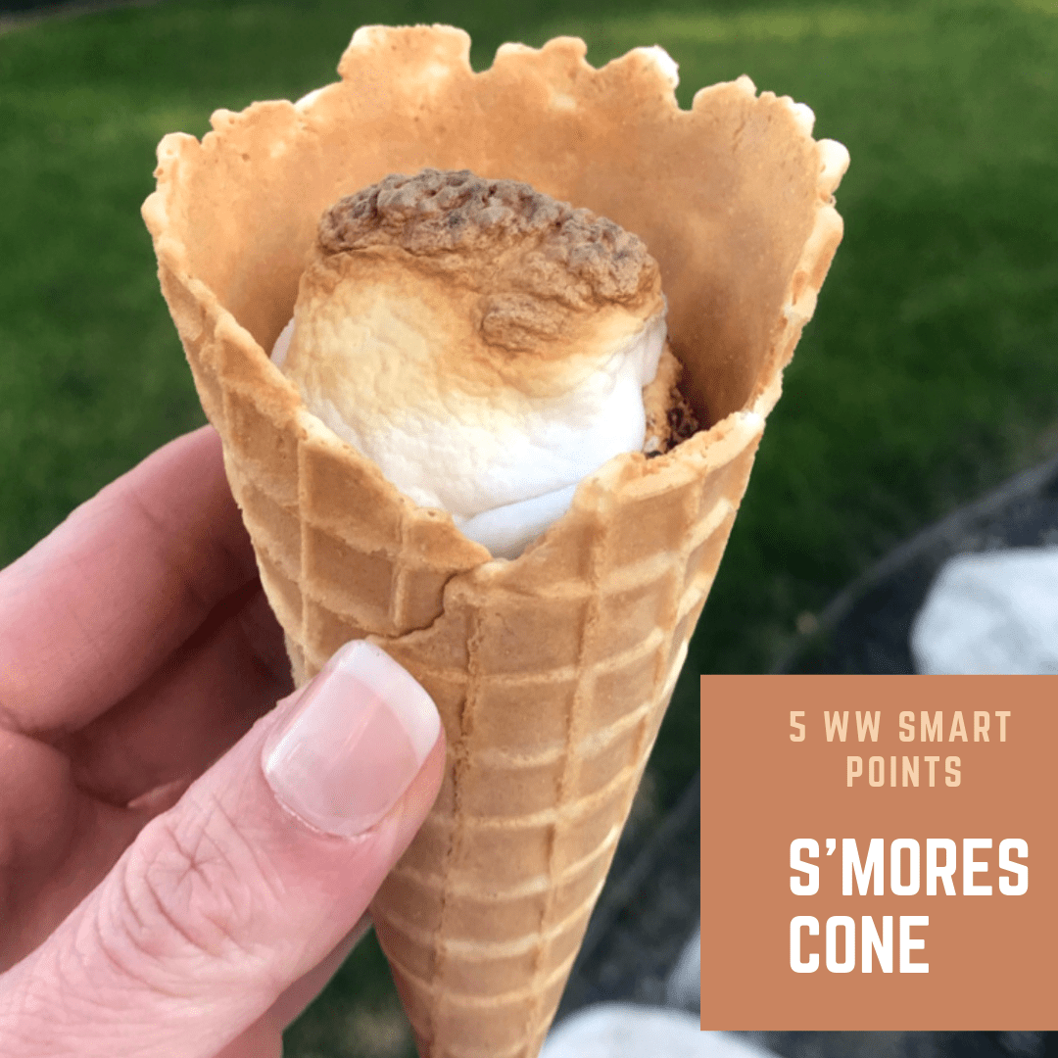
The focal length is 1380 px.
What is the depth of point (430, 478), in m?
0.12
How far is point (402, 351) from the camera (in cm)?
11.9
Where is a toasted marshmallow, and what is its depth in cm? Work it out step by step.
Position in the image: (476, 344)
Edge pixels: (317, 246), (642, 449)
Span in pixels = √((642 − 317)² + (449 − 246)²) = 383 px
Actual span ≈ 3.3 cm
Distance from the camera = focal length × actual span / span in pixels = 1380 × 3.3 / 383 = 11.9 cm
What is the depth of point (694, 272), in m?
0.14
